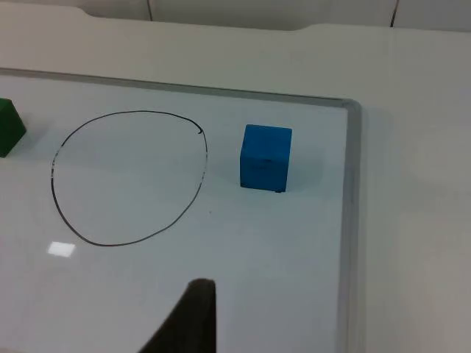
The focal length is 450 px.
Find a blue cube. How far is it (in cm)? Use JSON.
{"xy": [265, 157], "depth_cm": 43.9}
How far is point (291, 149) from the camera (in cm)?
51.6
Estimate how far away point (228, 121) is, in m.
0.55
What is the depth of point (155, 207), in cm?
46.9
